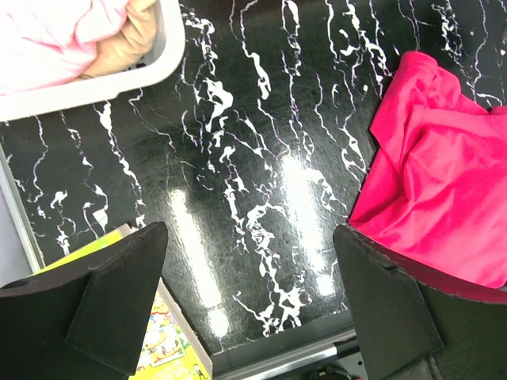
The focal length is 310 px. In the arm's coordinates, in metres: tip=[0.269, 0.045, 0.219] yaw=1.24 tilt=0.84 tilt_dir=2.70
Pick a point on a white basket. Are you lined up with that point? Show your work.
White basket: at (162, 59)
Going straight down, the gripper lands at: (230, 203)
Error right in the picture ≈ -0.060 m
Error up in the picture ≈ 0.118 m
Picture right, in the arm's axes = (cos(yaw), sin(yaw)) = (cos(1.24), sin(1.24)) = (0.325, 0.946)
Picture up, in the arm's axes = (-sin(yaw), cos(yaw)) = (-0.946, 0.325)
Move = error right · picture right + error up · picture up = -0.060 · (0.325, 0.946) + 0.118 · (-0.946, 0.325) = (-0.131, -0.018) m
Goal = tip + move = (0.269, 0.045) + (-0.131, -0.018) = (0.138, 0.027) m
Length of the move = √((-0.131)² + (-0.018)²) = 0.132 m
Lined up (within 0.02 m)? 0.132 ≥ 0.02, so no
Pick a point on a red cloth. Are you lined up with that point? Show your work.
Red cloth: at (432, 203)
Going straight down, the gripper lands at: (230, 203)
Error right in the picture ≈ 0.233 m
Error up in the picture ≈ 0.002 m
Picture right, in the arm's axes = (cos(yaw), sin(yaw)) = (cos(1.24), sin(1.24)) = (0.325, 0.946)
Picture up, in the arm's axes = (-sin(yaw), cos(yaw)) = (-0.946, 0.325)
Move = error right · picture right + error up · picture up = 0.233 · (0.325, 0.946) + 0.002 · (-0.946, 0.325) = (0.074, 0.221) m
Goal = tip + move = (0.269, 0.045) + (0.074, 0.221) = (0.343, 0.266) m
Length of the move = √(0.074² + 0.221²) = 0.233 m
Lined up (within 0.02 m)? 0.233 ≥ 0.02, so no
